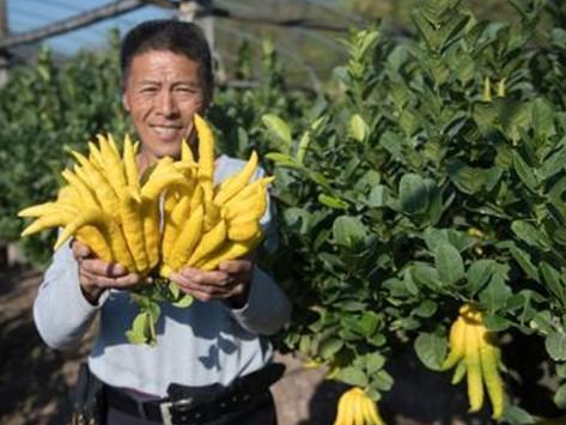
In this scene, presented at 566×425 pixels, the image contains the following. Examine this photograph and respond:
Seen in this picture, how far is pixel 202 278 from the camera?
46.6 inches

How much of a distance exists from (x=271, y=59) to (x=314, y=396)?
1.71 m

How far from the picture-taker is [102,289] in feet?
4.29

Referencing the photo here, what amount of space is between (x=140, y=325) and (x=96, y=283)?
0.35ft

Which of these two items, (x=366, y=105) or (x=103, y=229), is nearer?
(x=103, y=229)

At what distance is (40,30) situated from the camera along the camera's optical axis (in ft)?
18.7

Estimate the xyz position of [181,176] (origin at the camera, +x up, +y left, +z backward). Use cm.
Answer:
(6, 16, -111)

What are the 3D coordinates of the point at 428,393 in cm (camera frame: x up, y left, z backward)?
(-83, -67, -336)

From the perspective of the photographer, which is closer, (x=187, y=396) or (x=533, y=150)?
(x=533, y=150)

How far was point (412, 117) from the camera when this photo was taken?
5.06 ft

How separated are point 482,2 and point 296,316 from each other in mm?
17975

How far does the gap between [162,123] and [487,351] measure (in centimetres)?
85

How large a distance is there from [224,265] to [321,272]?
1.68ft

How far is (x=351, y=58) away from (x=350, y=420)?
86 cm

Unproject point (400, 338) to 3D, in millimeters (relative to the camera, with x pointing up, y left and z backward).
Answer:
(-300, -279, -1735)

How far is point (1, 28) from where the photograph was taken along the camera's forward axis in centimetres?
682

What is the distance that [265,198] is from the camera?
3.88 feet

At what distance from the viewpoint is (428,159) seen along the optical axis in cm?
152

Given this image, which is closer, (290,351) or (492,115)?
(492,115)

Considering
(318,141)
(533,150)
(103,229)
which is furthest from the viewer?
(318,141)

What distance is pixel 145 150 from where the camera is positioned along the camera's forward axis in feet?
5.47

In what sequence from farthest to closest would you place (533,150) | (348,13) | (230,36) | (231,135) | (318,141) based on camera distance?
(230,36)
(348,13)
(231,135)
(318,141)
(533,150)

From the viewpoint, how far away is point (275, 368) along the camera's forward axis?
5.87ft
